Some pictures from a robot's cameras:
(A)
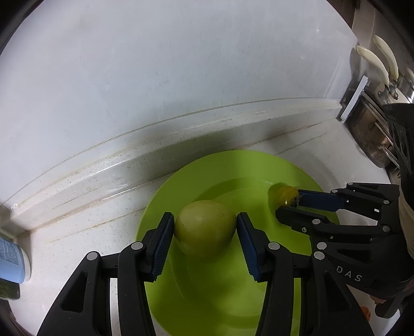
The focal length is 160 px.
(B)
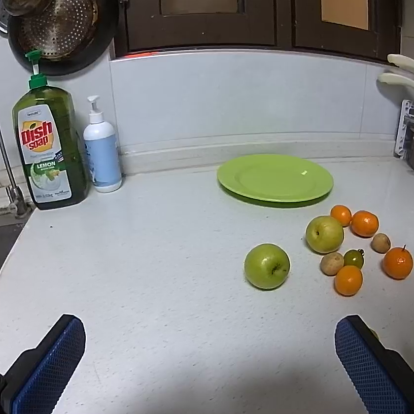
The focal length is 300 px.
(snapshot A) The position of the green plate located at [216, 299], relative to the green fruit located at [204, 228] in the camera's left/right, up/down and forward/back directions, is 10 millimeters right, 78 millimeters down and 18 millimeters forward.
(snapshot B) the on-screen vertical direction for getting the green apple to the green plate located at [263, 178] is up
